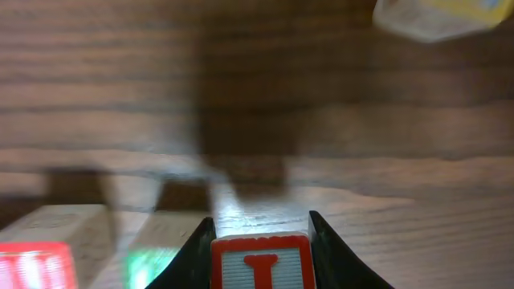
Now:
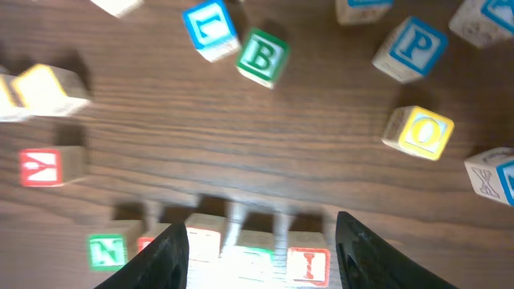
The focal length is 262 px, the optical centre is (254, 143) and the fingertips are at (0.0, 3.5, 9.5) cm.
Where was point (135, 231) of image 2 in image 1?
out of view
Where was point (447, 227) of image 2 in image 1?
[487, 162]
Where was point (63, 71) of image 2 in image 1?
out of view
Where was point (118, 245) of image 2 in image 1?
out of view
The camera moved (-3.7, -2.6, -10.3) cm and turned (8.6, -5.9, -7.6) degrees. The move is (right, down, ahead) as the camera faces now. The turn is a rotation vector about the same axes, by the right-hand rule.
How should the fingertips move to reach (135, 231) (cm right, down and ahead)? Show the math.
Same point in image 1: out of view, so can't triangulate
Depth ≈ 22.0 cm
Right of the camera ≈ -10.1 cm
Down from the camera ≈ 7.5 cm
Offset = (right, down, depth) − fingertips = (-10.1, 7.5, 22.0) − (0.0, 3.5, 9.5) = (-10.1, 4.0, 12.5) cm
Between the fingers? no
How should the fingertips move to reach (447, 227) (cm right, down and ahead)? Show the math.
Same point in image 1: (487, 162)
Lens distortion: small
Corrected for the turn = (487, 162) rotated by (-8.6, 5.9, 7.6) degrees = (542, 244)
Parallax in x = 542 − 447 = 95 px
Pixels from centre = 542 − 254 = 288 px
Depth = (focal length × move right − pixels from centre × move ahead) ÷ parallax = (262 × (-3.7) − 288 × (-10.3)) ÷ 95 = (-969.4 − (-2966.4)) ÷ 95 = 1997 ÷ 95 = 21.0 cm
Right of the camera ≈ 15.7 cm
Down from the camera ≈ 6.9 cm
Offset = (right, down, depth) − fingertips = (15.7, 6.9, 21.0) − (0.0, 3.5, 9.5) = (15.7, 3.4, 11.5) cm
Between the fingers? no
